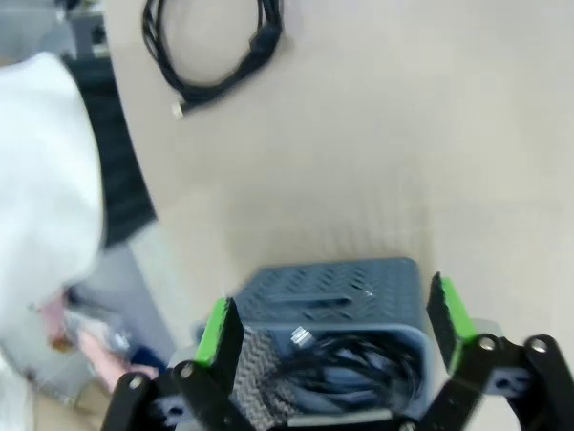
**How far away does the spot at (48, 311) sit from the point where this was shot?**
219.8 centimeters

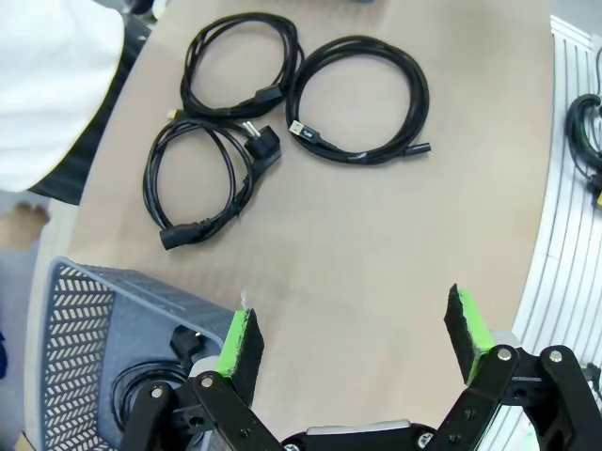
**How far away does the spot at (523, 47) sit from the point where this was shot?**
35.6 centimeters

